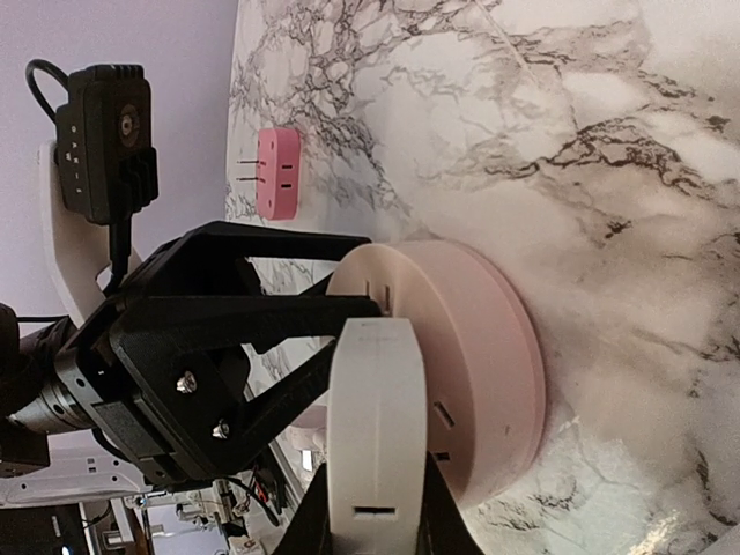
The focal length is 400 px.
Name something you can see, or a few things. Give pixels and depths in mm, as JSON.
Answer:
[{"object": "socket", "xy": [461, 357], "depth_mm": 93}, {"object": "white plug", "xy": [377, 428], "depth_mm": 67}, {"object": "small pink adapter", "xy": [278, 172], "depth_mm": 252}]

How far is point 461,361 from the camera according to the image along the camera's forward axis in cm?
9.3

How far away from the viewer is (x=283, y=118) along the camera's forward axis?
278 millimetres

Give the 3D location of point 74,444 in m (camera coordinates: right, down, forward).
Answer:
(-0.327, 0.194, 0.347)

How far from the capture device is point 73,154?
0.101 m

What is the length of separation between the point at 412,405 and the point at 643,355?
60 mm

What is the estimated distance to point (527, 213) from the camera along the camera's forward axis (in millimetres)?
107

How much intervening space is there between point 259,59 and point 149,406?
32.9 centimetres

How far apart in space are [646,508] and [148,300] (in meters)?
0.155

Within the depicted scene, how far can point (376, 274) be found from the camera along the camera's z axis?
4.99 inches

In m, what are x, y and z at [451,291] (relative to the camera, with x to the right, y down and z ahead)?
(0.024, 0.005, 0.103)

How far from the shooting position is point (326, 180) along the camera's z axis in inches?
8.74

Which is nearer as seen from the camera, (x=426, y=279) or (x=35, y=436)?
(x=426, y=279)

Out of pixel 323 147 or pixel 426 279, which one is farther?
pixel 323 147

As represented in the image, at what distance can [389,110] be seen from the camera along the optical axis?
16.2 centimetres

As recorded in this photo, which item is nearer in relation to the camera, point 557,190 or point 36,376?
point 557,190

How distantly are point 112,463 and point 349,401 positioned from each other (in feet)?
1.451

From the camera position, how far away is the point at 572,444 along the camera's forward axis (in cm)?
9.7
